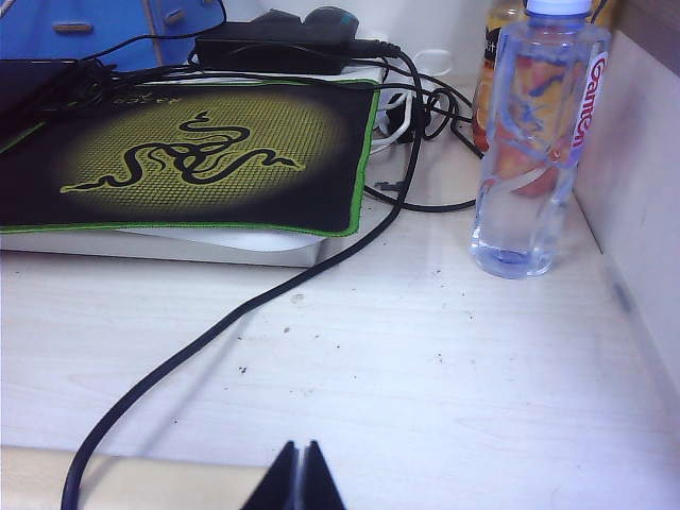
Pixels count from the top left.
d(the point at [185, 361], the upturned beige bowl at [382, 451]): no upturned beige bowl in this image
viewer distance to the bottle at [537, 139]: 27.8 centimeters
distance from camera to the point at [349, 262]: 35.4 centimeters
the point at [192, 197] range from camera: 30.8 centimeters
